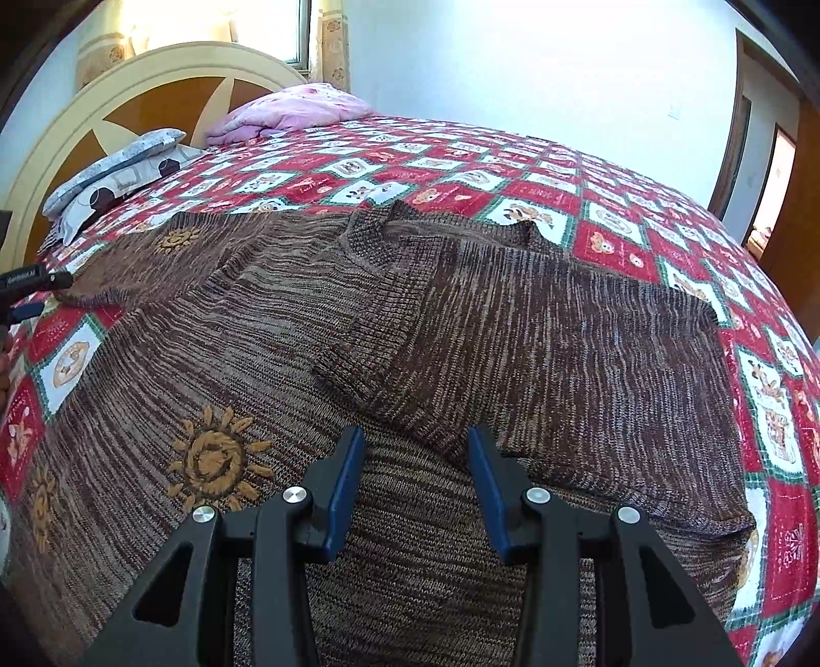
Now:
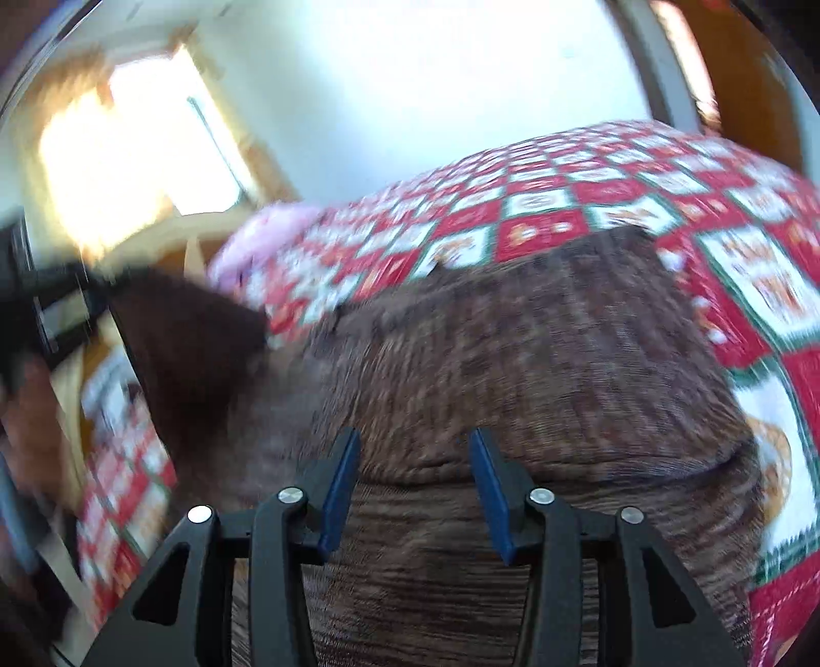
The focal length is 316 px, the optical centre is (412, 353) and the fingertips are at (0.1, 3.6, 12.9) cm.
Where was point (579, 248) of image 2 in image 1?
[668, 297]
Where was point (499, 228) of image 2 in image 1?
[578, 224]
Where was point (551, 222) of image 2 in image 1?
[627, 250]
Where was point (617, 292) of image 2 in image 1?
[687, 355]
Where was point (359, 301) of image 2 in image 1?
[413, 211]
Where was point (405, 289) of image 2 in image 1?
[477, 227]
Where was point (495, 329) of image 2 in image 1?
[586, 327]
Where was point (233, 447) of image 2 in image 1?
[209, 309]
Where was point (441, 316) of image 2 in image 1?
[527, 281]
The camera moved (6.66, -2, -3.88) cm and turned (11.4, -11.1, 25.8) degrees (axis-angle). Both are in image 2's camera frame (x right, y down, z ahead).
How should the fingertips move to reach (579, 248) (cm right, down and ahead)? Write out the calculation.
In image 1: (668, 297)
Lens distortion: too large to triangulate
Depth by eye ≈ 18.3 cm
Right of the camera ≈ 11.2 cm
Down from the camera ≈ -7.1 cm
From the fingertips = (right, down, depth) - fingertips = (11.2, -7.1, 18.3) - (0.1, 3.6, 12.9) = (11.1, -10.7, 5.4) cm
Would closing now pinch that exact spot? no
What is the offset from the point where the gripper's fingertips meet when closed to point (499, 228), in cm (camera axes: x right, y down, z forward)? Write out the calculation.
In image 1: (578, 224)
Lens distortion: too large to triangulate
Depth by eye ≈ 31.1 cm
Right of the camera ≈ 9.3 cm
Down from the camera ≈ -13.5 cm
From the fingertips = (right, down, depth) - fingertips = (9.3, -13.5, 31.1) - (0.1, 3.6, 12.9) = (9.2, -17.1, 18.2) cm
Would closing now pinch that exact spot? no
